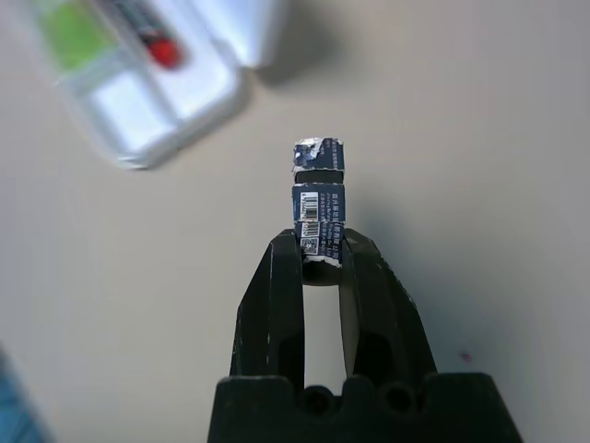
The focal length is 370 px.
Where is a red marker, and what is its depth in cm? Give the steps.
Pixel: (148, 28)
Opposite edges: (137, 36), (158, 20)
Span in pixels = √((158 - 137)² + (36 - 20)²) = 26 px
Real span ≈ 1.5 cm
Depth = focal length · real span / span in pixels = 370 · 1.5 / 26 = 21.3 cm
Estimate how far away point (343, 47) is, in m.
0.21
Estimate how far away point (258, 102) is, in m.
0.21
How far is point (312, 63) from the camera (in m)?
0.21
